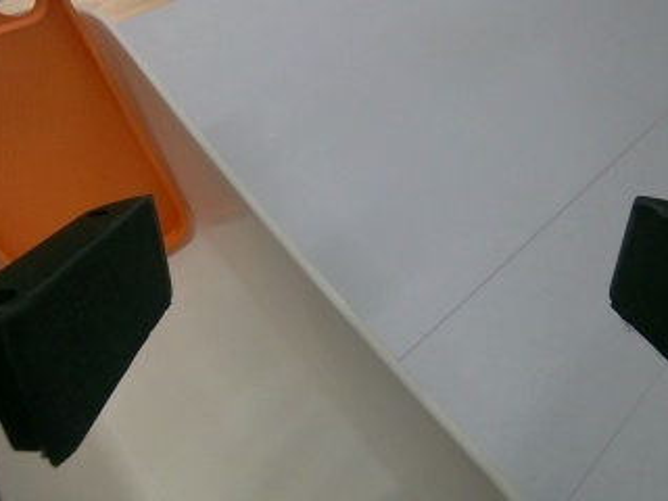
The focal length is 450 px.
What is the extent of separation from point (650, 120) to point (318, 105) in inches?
9.24

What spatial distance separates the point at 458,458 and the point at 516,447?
10.2 centimetres

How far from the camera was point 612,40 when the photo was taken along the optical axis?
1.139 ft

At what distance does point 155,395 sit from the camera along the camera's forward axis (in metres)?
0.202

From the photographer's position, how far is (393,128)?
0.288 m

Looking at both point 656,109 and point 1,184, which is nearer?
point 1,184

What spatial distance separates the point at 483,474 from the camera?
0.110m

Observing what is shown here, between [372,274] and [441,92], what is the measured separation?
0.489ft

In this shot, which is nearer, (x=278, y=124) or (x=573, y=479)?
(x=573, y=479)

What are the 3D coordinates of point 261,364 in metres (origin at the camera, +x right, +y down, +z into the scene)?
(-0.033, 0.052, 0.210)

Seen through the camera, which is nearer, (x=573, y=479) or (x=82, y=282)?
(x=82, y=282)

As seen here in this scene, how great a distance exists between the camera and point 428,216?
257 mm

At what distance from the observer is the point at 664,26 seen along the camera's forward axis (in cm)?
36.1

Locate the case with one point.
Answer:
(34, 136)

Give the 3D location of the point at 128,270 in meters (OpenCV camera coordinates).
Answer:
(-0.035, 0.003, 0.080)

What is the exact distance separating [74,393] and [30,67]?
162mm

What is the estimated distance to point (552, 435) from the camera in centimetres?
20.2

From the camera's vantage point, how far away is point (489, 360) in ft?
0.715
